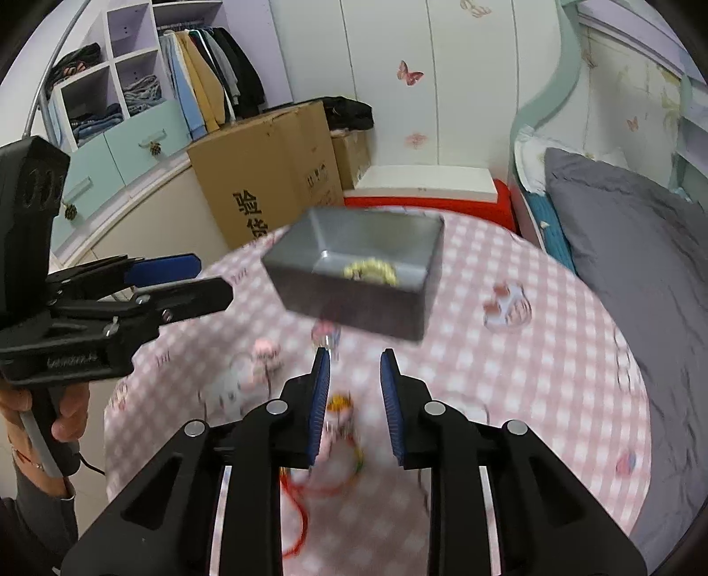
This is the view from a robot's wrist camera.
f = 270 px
Q1. Please determine how far apart the wardrobe seen at (207, 84) and the surface at (267, 227) are.
A1. approx. 0.707 metres

Q2. Is the wardrobe seen at (207, 84) nearer the camera than the surface at (318, 74), or is it the reverse?
A2. the wardrobe seen at (207, 84)

Q3. What is the direct line distance between the surface at (546, 300) and the surface at (454, 118)?
A3. approx. 1.192 metres

Q4. Which is further off, the surface at (297, 454) or the surface at (200, 195)?
A4. the surface at (200, 195)

